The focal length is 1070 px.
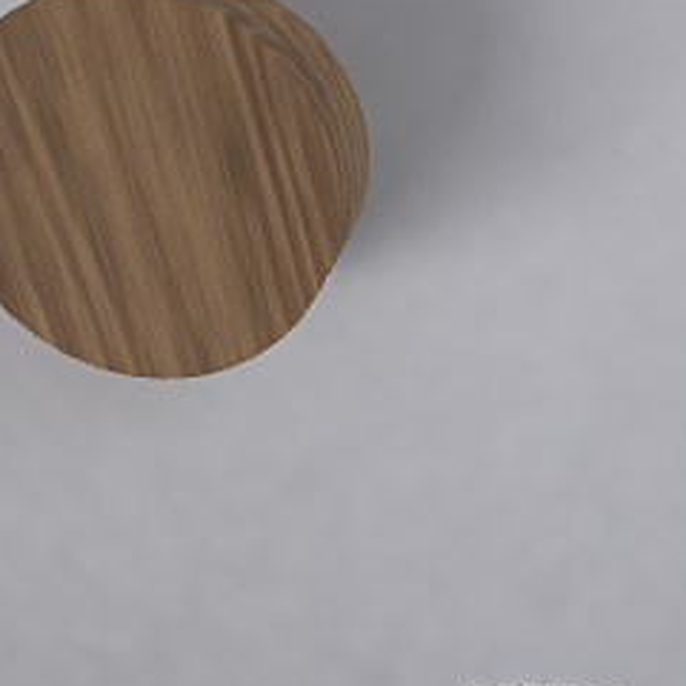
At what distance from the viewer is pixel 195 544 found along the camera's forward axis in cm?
22.0

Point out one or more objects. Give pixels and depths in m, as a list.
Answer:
- cylinder (152, 170): 0.159 m

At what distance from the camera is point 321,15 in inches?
7.09

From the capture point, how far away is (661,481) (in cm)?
20.0

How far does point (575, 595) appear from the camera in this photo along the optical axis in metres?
0.211

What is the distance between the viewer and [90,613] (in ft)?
0.752

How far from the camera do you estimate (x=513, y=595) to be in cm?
21.3
